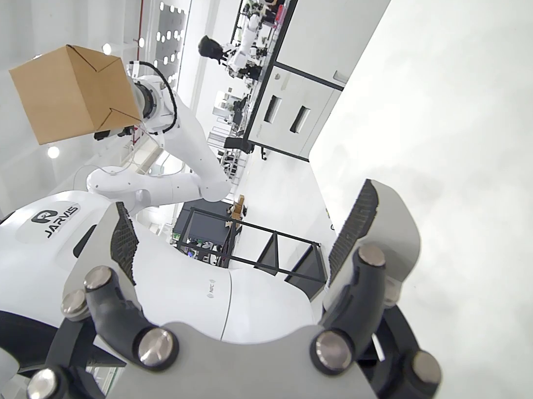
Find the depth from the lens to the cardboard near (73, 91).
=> Approximately 8.5 inches.
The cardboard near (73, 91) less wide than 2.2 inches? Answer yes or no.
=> No.
